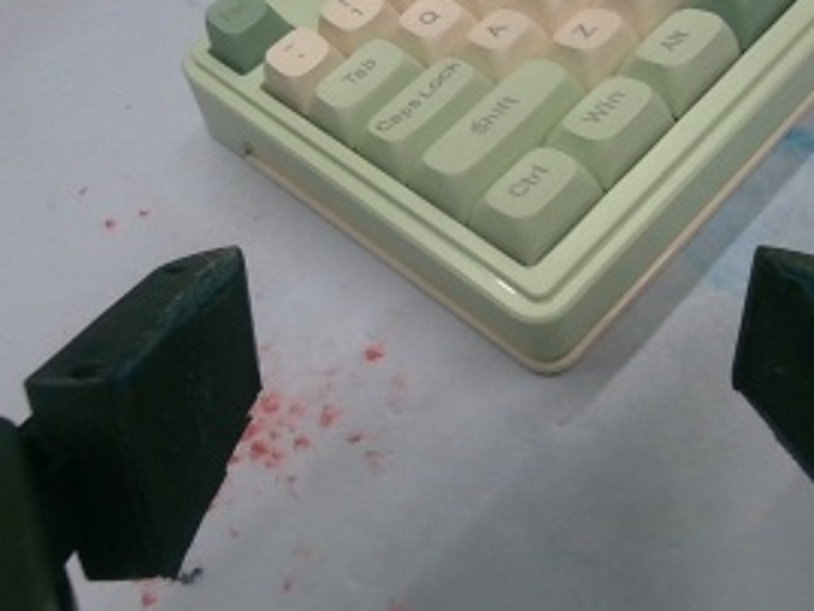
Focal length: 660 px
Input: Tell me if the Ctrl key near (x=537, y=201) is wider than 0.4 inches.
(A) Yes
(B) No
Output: (A) Yes
